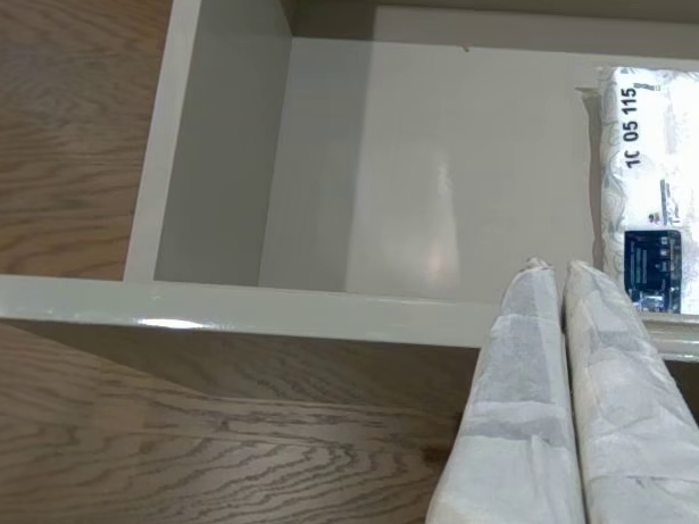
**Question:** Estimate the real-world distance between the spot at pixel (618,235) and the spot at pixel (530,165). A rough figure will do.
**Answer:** 9 cm

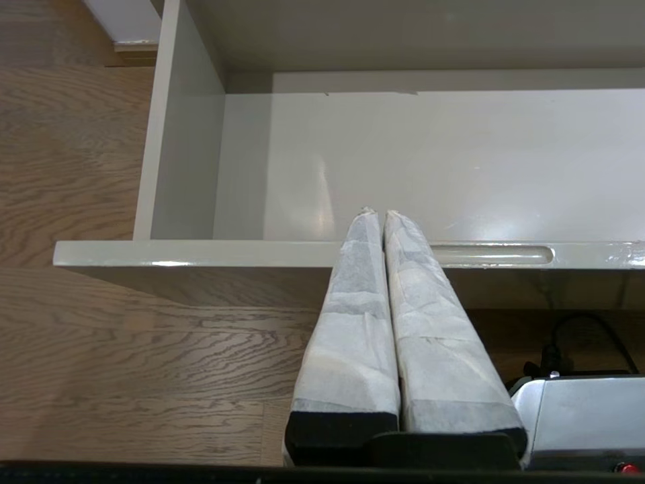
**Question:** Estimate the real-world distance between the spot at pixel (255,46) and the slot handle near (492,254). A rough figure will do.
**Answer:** 40 cm

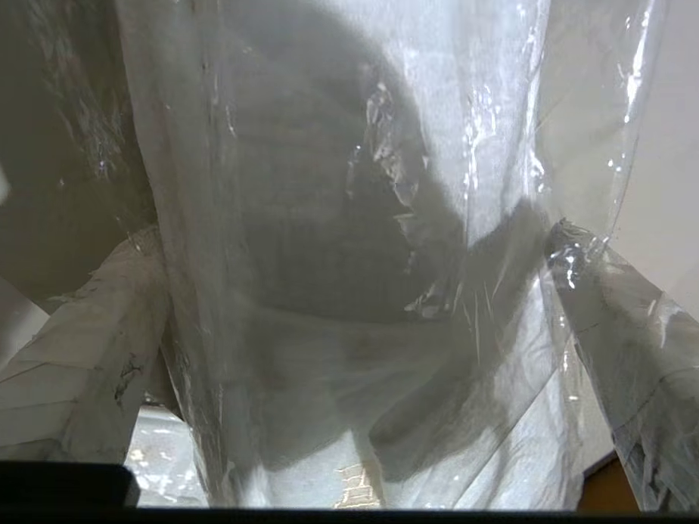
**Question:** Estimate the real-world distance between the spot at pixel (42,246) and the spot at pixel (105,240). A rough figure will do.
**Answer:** 4 cm

